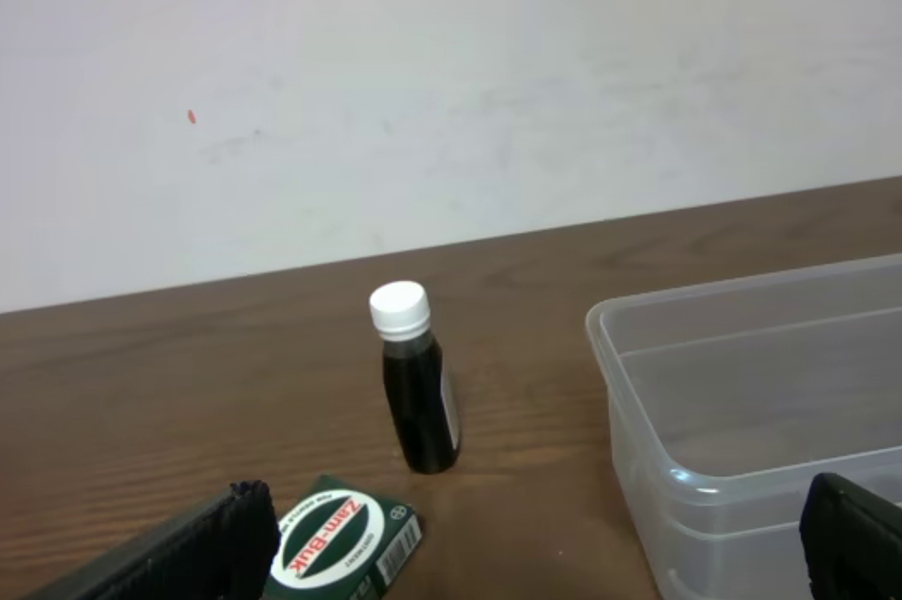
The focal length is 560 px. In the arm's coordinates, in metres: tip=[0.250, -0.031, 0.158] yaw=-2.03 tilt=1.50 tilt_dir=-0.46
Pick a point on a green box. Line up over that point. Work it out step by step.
Green box: at (338, 539)
Where the gripper would land: below the picture
Error right in the picture ≈ -0.103 m
Error up in the picture ≈ 0.116 m
Picture right, in the arm's axes = (cos(yaw), sin(yaw)) = (cos(-2.03), sin(-2.03)) = (-0.443, -0.896)
Picture up, in the arm's axes = (-sin(yaw), cos(yaw)) = (0.896, -0.443)
Move = error right × picture right + error up × picture up = -0.103 × (-0.443, -0.896) + 0.116 × (0.896, -0.443) = (0.150, 0.041) m
New position = tip + move = (0.250, -0.031) + (0.150, 0.041) = (0.400, 0.010) m
Length of the move = √(0.150² + 0.041²) = 0.156 m
Lined up to begin with (within 0.02 m)? 0.156 ≥ 0.02, so no
